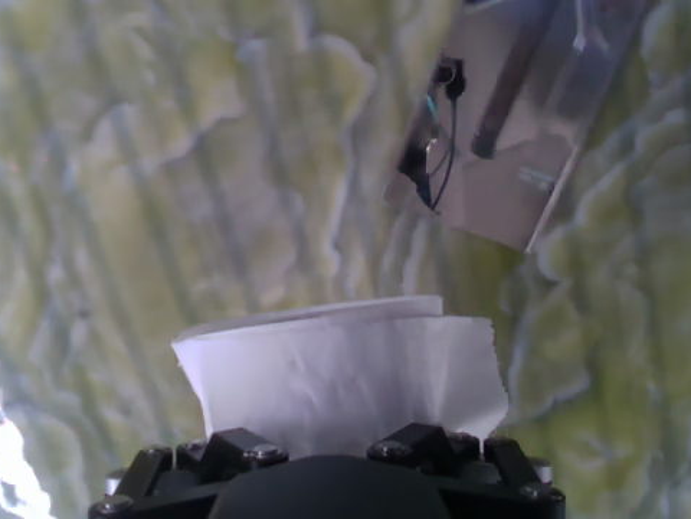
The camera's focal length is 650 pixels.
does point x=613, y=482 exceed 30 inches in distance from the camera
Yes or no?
No.
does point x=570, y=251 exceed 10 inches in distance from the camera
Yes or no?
Yes.
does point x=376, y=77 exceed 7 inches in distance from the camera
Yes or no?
Yes.
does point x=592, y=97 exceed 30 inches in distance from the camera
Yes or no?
No.
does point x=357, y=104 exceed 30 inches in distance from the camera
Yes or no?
No.
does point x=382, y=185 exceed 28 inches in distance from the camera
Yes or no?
No.
